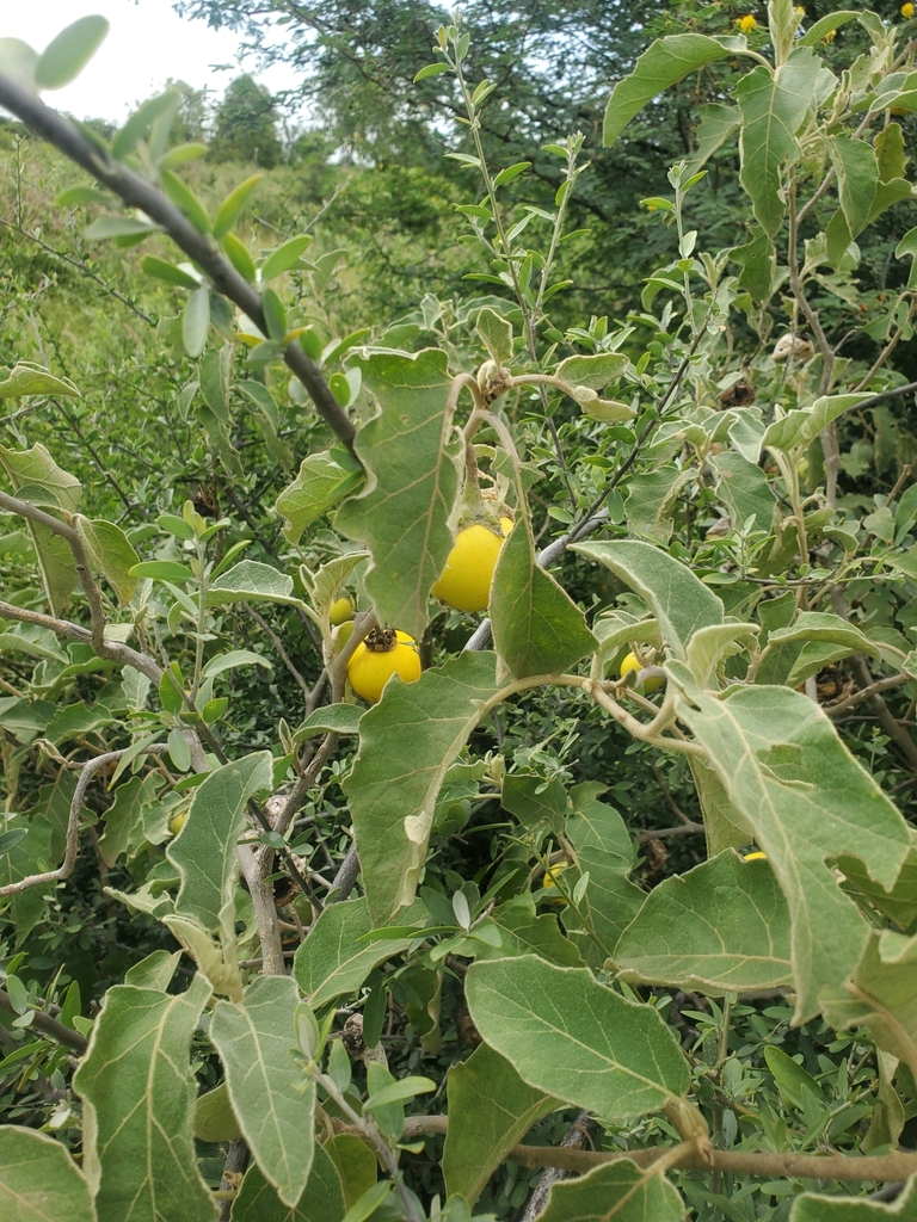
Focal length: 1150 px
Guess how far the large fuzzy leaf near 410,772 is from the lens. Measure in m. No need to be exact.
0.33 m
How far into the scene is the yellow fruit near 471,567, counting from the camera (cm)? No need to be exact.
39 cm
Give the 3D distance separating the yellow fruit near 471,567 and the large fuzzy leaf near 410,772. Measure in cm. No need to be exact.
8 cm
